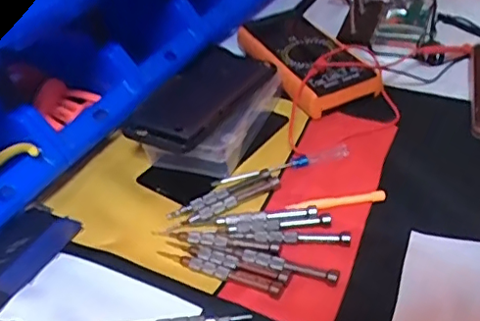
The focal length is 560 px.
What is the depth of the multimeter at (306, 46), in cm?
61.0
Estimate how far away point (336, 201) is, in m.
0.460
